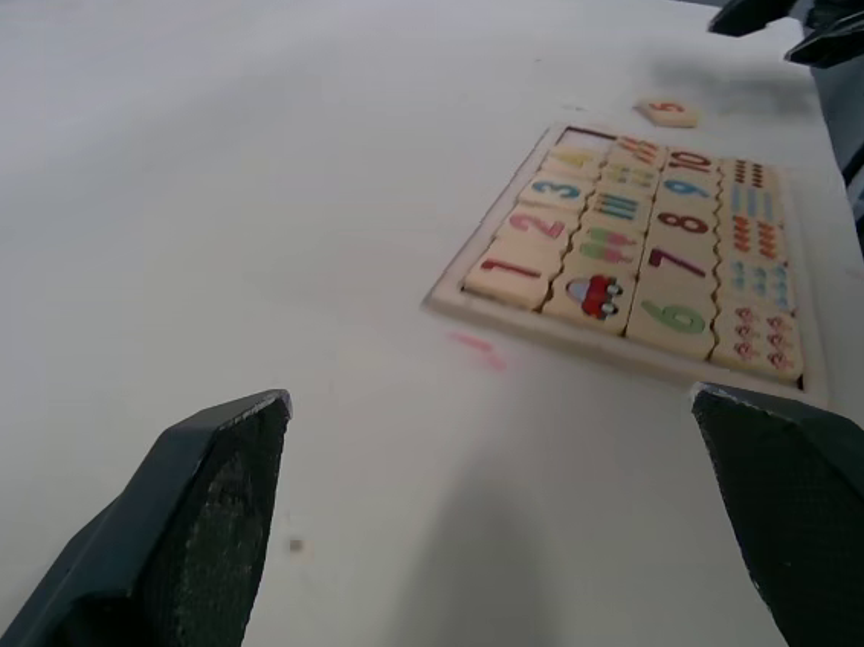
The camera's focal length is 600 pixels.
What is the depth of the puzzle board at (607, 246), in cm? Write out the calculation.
Real size ≈ 13.1 cm
Edge pixels: (485, 219), (809, 291)
Apparent size = sqrt((809 - 485)^2 + (291 - 219)^2) = 332 px
Distance from the camera = focal length * real size / apparent size = 600 * 13.1 / 332 = 23.7 cm
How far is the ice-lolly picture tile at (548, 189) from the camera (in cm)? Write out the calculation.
Real size ≈ 2.8 cm
Edge pixels: (525, 186), (587, 196)
Apparent size = sqrt((587 - 525)^2 + (196 - 186)^2) = 63 px
Distance from the camera = focal length * real size / apparent size = 600 * 2.8 / 63 = 26.7 cm
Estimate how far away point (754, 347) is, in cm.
19.8
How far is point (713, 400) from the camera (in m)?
0.096
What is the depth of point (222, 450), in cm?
7.3
